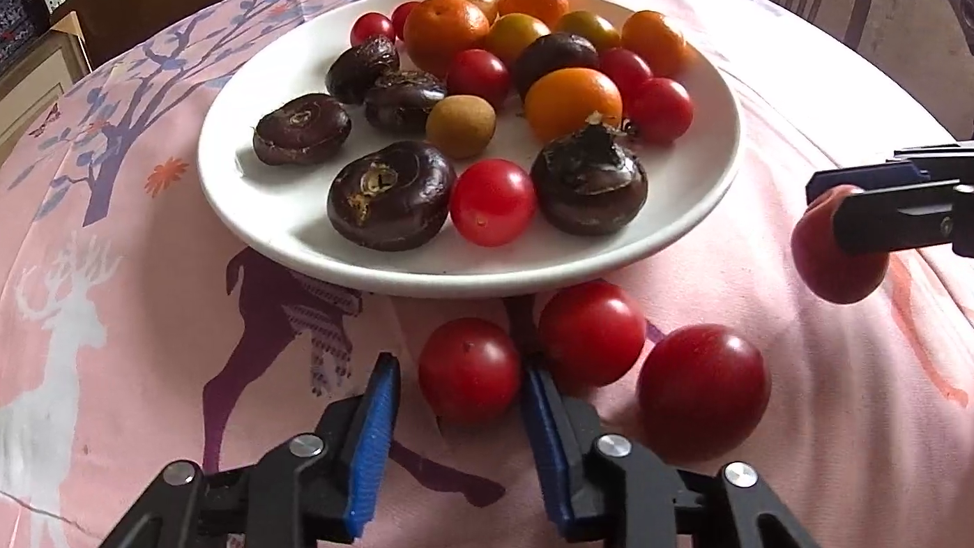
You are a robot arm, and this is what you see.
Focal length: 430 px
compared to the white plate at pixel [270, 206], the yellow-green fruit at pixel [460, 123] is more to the right in this shot.
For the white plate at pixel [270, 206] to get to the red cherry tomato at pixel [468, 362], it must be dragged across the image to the right.
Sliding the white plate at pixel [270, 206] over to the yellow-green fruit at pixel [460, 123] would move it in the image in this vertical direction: up.
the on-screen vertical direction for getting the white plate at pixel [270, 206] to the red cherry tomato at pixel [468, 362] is down
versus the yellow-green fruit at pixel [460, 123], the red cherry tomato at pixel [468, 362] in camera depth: closer
